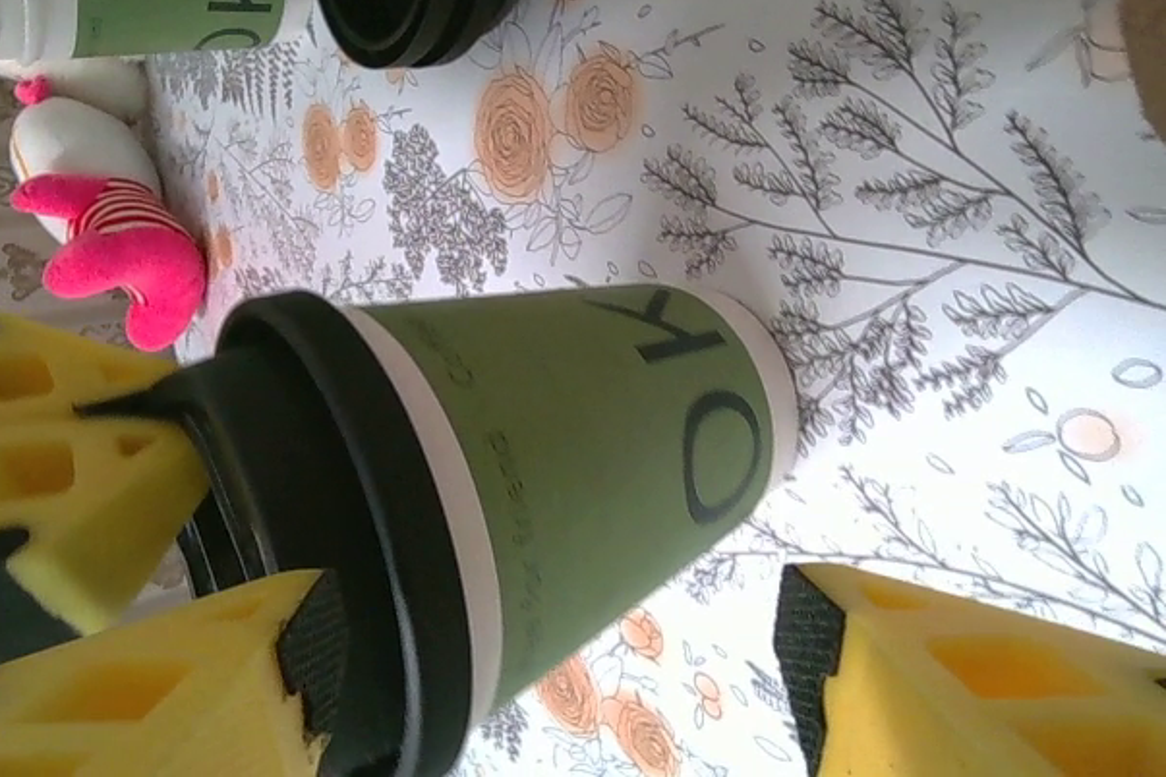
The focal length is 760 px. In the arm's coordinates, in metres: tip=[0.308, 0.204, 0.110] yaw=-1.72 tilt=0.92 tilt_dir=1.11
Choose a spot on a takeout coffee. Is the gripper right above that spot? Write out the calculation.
Takeout coffee: at (586, 430)
Going straight down, the gripper lands at: (930, 422)
Error right in the image ≈ -0.026 m
Error up in the image ≈ 0.009 m
Image right, in the arm's axes = (cos(yaw), sin(yaw)) = (cos(-1.72), sin(-1.72)) = (-0.149, -0.989)
Image up, in the arm's axes = (-sin(yaw), cos(yaw)) = (0.989, -0.149)
Move = error right × image right + error up × image up = -0.026 × (-0.149, -0.989) + 0.009 × (0.989, -0.149) = (0.013, 0.024) m
New position = tip + move = (0.308, 0.204) + (0.013, 0.024) = (0.321, 0.228) m
Length of the move = √(0.013² + 0.024²) = 0.027 m
Lined up (within 0.02 m)? 0.027 ≥ 0.02, so no
